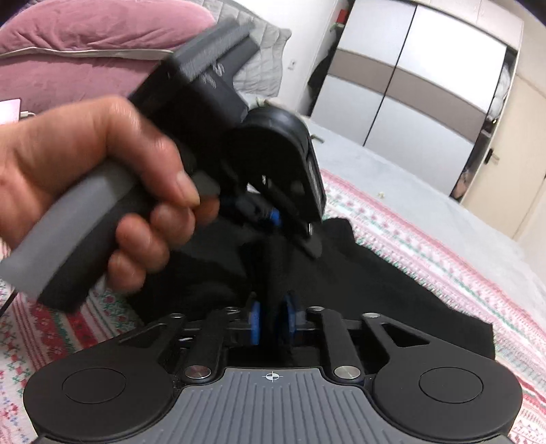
Camera-to-pixel (384, 97) range?
A: 325.5 centimetres B: 95.0 centimetres C: 51.3 centimetres D: 175.9 centimetres
D
Please determine how far apart pixel (308, 85) and pixel (384, 97) are.
A: 23.6 centimetres B: 42.1 centimetres C: 134.0 centimetres D: 75.1 centimetres
D
what is distance of pixel (315, 80) to the camera
A: 207.7 centimetres B: 108.4 centimetres
A
What's the distance from my viewpoint to pixel (468, 278)?
A: 27.7 centimetres B: 65.5 centimetres C: 42.6 centimetres D: 100.9 centimetres
C
whats closer to the camera pixel (467, 234) or pixel (481, 309)
A: pixel (467, 234) B: pixel (481, 309)
B
Along the viewing direction, how far away is pixel (308, 85)?
A: 316.6 centimetres B: 95.7 centimetres C: 212.5 centimetres D: 142.6 centimetres
C
Say the depth of pixel (159, 330).
A: 8.0 centimetres B: 3.9 centimetres C: 16.5 centimetres D: 1.9 centimetres
A
how far apart pixel (481, 309) and pixel (467, 234)
A: 71.7 centimetres B: 48.8 centimetres C: 22.6 centimetres D: 33.2 centimetres
B
